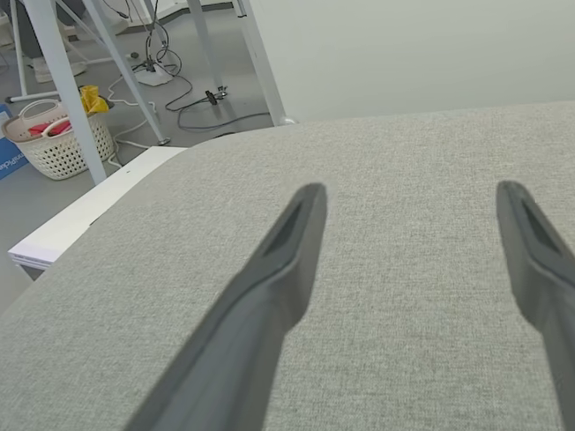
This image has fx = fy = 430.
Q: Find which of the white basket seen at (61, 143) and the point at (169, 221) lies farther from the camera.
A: white basket seen at (61, 143)
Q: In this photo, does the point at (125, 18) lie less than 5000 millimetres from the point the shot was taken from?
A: yes
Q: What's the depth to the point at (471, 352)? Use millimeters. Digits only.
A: 200
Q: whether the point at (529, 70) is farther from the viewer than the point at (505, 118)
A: yes
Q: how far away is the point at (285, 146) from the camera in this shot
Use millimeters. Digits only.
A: 433
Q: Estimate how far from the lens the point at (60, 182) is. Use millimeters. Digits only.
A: 1536
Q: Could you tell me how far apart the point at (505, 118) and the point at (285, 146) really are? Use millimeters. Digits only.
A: 215
